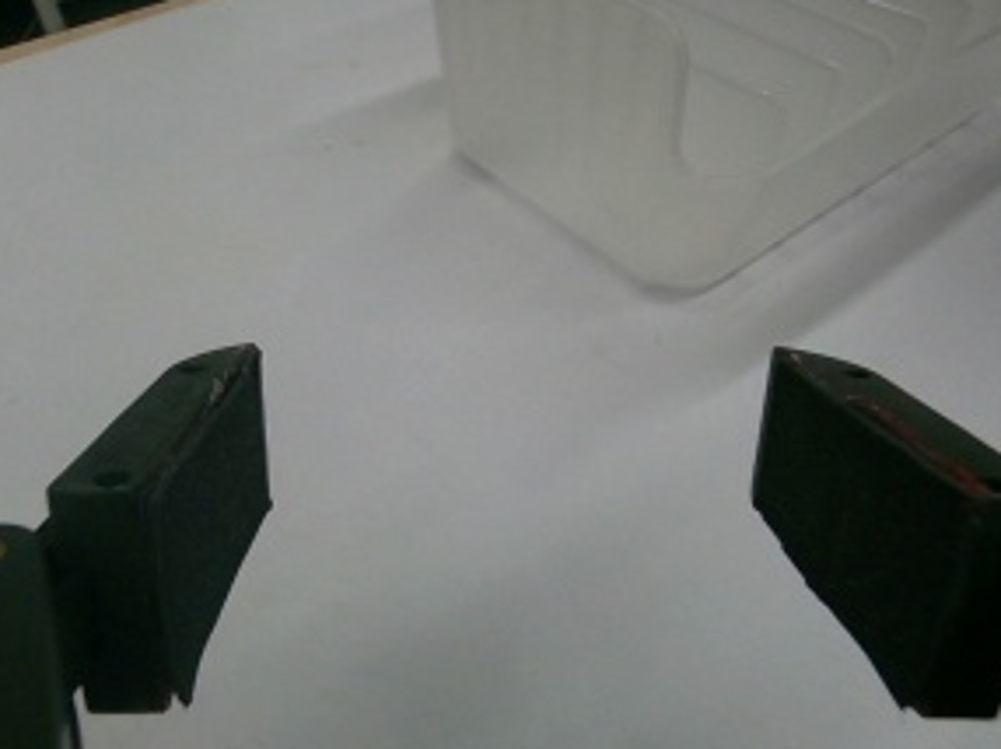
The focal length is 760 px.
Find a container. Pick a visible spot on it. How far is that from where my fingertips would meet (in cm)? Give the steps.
Where the fingertips would meet: at (506, 404), depth: about 11.4 cm
Container: at (768, 61), depth: about 31.2 cm
Ahead = object depth - fingertip depth = 31.2 - 11.4 = 19.8 cm
Right of the fingertips: about 12.5 cm
Down from the fingertips: about -12.9 cm
Straight-line distance = sqrt(ahead^2 + right^2 + down^2) = sqrt(19.8^2 + 12.5^2 + (-12.9)^2) = 26.7 cm
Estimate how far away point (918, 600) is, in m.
0.07
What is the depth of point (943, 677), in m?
0.07
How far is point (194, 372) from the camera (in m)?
0.09
